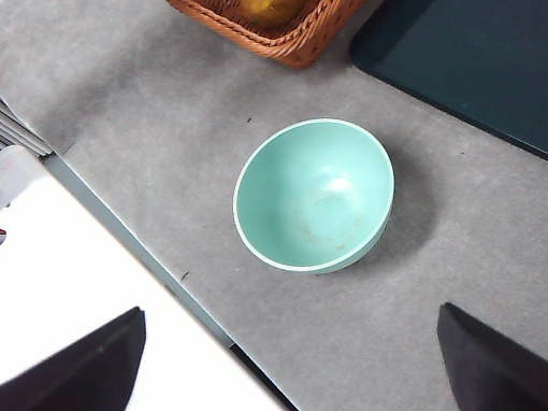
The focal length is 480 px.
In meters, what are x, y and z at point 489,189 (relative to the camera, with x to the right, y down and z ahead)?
(0.160, -0.012, 0.355)

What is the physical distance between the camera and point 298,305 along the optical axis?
371 millimetres

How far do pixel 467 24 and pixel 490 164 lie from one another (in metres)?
0.14

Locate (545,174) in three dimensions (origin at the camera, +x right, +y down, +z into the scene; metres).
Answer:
(0.196, -0.022, 0.345)

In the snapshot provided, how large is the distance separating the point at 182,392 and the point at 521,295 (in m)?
0.26

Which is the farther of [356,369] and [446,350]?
[356,369]

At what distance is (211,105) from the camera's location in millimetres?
486

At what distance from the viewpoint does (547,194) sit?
1.110 feet

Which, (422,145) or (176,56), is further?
(176,56)

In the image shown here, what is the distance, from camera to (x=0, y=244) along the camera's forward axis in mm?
503

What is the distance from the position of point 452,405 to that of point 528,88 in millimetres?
243

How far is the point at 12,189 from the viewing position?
1.748 ft

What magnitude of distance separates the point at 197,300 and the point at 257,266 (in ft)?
0.19

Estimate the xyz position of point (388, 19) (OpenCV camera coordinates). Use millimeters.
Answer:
(107, -173, 448)

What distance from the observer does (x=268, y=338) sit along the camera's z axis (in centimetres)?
36.8

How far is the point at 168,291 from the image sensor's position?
1.370 ft

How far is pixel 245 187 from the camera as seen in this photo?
15.08 inches

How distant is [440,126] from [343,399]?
224 mm

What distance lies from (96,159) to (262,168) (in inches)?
8.32

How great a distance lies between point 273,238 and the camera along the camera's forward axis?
37.9 cm

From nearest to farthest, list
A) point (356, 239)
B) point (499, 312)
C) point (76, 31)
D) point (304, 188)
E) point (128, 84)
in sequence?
point (499, 312), point (356, 239), point (304, 188), point (128, 84), point (76, 31)

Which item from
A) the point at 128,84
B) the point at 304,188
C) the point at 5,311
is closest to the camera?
the point at 304,188
